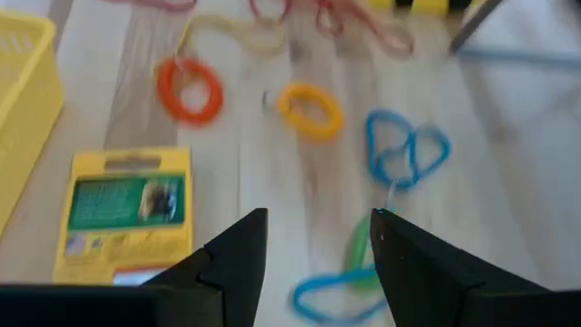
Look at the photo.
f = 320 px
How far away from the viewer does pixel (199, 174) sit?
21.8 cm
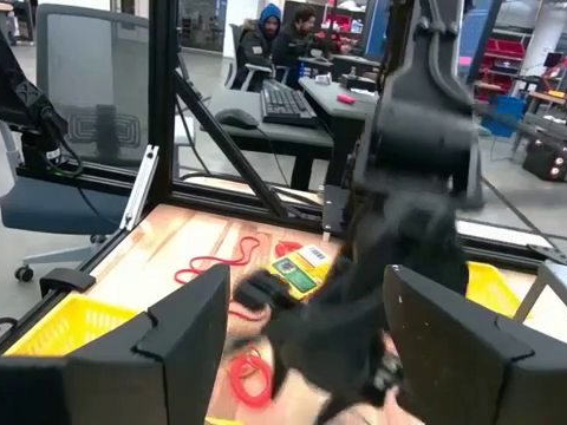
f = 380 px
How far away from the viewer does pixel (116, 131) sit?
162.4 cm
